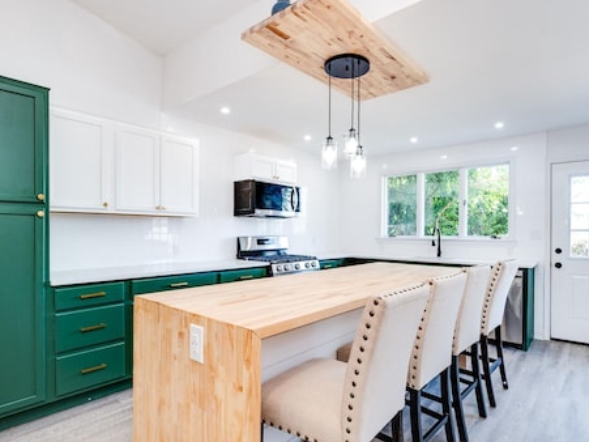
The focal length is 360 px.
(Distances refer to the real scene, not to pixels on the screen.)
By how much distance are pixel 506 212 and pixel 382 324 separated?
3867mm

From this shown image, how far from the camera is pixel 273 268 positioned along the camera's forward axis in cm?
372

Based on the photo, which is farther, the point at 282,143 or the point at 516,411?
the point at 282,143

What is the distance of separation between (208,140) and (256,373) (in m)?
3.36

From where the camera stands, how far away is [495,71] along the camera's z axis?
2511 millimetres

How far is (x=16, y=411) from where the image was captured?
7.73ft

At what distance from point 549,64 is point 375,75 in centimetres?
125

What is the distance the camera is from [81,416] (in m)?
2.48

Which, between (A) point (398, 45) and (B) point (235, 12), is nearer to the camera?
(A) point (398, 45)

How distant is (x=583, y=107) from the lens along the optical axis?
316cm

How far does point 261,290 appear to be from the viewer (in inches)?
72.5

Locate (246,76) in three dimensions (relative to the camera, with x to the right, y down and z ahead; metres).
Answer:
(-0.36, -1.10, 2.83)

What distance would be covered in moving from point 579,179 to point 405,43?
2.94m

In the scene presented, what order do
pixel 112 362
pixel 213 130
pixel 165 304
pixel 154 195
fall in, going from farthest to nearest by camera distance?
1. pixel 213 130
2. pixel 154 195
3. pixel 112 362
4. pixel 165 304

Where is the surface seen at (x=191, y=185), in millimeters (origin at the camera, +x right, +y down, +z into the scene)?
(-990, -346, 3625)

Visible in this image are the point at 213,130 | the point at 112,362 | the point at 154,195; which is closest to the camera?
the point at 112,362

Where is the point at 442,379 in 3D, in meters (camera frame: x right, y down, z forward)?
(0.81, 0.87, 1.89)

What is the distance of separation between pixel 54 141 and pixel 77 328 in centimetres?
135

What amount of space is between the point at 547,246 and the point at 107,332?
4417 millimetres

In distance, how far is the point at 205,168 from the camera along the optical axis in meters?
4.07

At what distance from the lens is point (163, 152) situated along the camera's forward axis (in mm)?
3408

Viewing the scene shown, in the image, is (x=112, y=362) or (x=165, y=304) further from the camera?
(x=112, y=362)

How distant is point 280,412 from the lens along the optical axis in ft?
4.28
